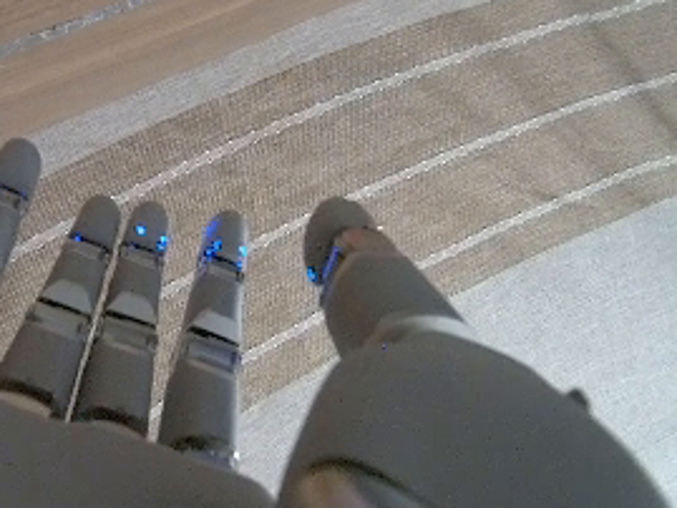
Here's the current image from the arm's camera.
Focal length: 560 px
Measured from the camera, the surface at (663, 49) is 102.1 centimeters away.
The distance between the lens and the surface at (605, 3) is 96.4 centimeters.
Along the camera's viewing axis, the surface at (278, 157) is 69.3 centimeters out.
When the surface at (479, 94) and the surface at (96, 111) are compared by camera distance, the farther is the surface at (479, 94).
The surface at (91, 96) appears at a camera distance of 52.3 centimeters.
